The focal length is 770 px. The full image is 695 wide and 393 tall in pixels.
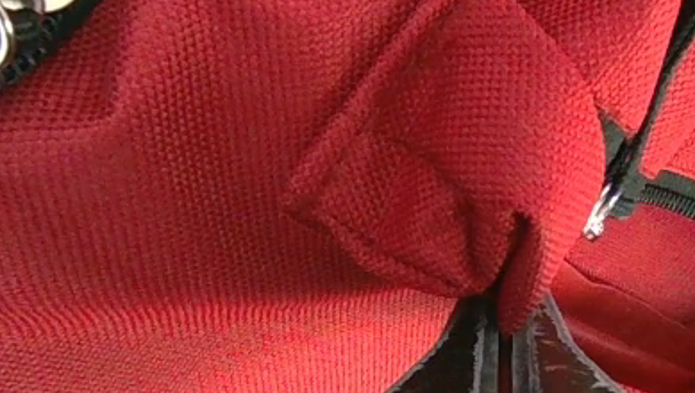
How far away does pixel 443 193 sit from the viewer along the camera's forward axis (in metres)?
0.122

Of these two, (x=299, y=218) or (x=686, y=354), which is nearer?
(x=299, y=218)

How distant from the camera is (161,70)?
0.115m

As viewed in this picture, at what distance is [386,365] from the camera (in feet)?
0.505

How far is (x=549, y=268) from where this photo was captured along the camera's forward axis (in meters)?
0.113

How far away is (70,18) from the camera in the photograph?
114 mm

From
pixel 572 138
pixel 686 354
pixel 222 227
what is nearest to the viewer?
pixel 572 138

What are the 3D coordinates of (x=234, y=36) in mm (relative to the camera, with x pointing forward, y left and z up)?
(114, 15, 22)

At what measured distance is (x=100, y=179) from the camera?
0.122 meters

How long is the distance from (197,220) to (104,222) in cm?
1.3

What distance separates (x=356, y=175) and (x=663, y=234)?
101 millimetres

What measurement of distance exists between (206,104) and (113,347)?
4.4 centimetres

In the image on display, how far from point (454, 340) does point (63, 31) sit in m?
0.068

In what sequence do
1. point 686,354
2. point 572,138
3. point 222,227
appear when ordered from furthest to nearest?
point 686,354 → point 222,227 → point 572,138

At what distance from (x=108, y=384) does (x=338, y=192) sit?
51 millimetres

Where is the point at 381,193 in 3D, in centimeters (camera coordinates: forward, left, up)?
(12.7, -0.6, 0.0)

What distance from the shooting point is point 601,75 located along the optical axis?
11.2 centimetres

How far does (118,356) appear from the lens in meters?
0.136

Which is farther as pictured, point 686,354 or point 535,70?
point 686,354

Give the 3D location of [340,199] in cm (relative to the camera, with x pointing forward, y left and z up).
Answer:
(12.7, 0.1, 0.0)

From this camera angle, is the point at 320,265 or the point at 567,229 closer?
the point at 567,229

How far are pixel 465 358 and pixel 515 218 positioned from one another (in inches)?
1.02

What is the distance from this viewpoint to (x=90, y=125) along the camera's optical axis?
0.386ft
